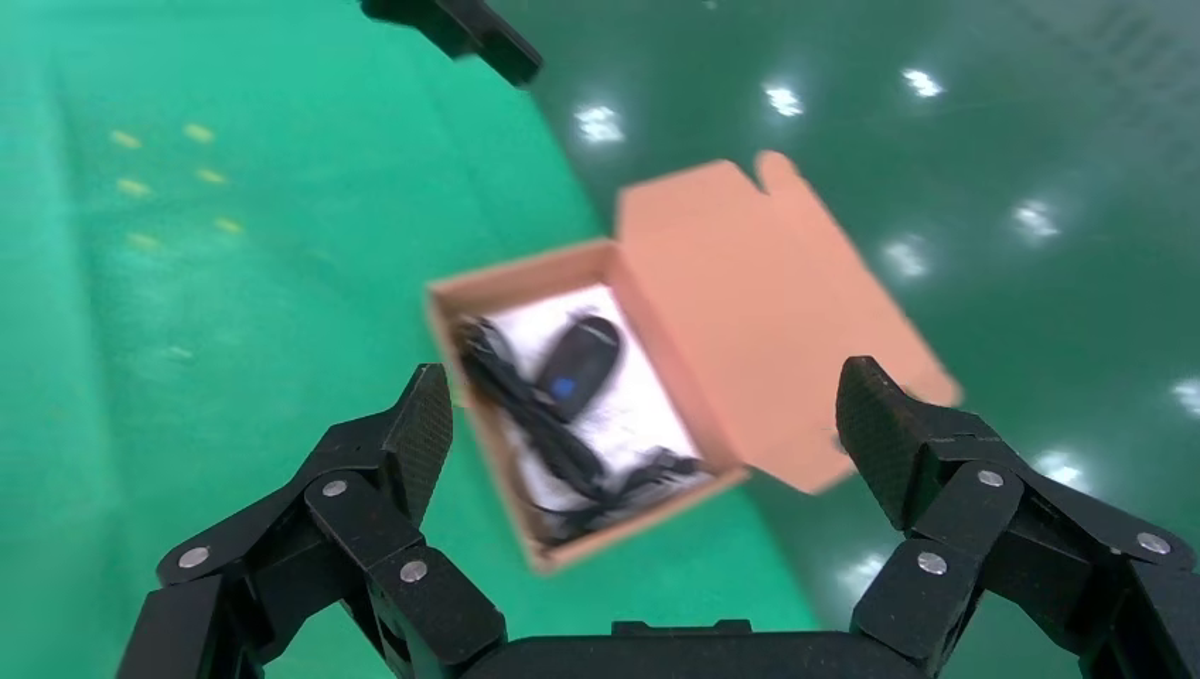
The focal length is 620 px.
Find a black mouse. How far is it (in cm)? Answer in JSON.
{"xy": [576, 371], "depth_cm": 52.0}
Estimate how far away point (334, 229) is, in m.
0.562
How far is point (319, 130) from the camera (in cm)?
61.3
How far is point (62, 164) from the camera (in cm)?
52.3
